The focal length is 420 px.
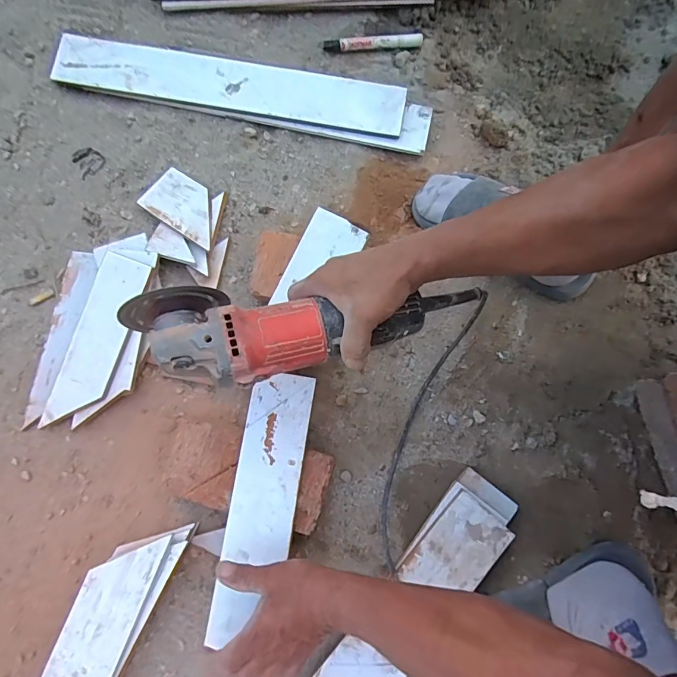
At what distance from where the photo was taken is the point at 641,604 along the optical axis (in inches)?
16.61

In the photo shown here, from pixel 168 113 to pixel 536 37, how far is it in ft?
1.870

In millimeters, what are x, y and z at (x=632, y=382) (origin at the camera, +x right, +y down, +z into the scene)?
(379, 56, 547)

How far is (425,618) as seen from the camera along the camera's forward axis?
32.7 cm

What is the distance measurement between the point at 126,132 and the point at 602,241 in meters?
0.629

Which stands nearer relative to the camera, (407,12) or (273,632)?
(273,632)

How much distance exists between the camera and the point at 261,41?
64.1 cm

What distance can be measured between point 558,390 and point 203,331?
457 millimetres

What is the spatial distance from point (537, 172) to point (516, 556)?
50.9 centimetres

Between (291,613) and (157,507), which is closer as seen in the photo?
(291,613)

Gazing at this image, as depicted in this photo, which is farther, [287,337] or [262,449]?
[262,449]

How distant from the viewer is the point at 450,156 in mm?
616

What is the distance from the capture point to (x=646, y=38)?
0.651 metres

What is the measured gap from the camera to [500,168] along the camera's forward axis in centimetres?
61.1

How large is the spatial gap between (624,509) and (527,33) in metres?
0.694

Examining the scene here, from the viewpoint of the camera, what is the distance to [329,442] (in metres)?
0.542

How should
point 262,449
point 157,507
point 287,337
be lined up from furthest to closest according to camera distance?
point 157,507 → point 262,449 → point 287,337

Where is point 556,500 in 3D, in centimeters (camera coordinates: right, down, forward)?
(27.0, 20.0, 52.4)

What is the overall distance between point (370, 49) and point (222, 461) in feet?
2.028

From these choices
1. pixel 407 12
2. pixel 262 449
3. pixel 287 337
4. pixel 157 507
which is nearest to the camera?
pixel 287 337

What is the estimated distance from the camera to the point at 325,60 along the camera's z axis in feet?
2.093

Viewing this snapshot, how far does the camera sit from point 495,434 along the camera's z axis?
1.790 feet

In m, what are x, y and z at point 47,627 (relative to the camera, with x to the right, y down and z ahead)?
(-0.354, 0.351, 0.515)
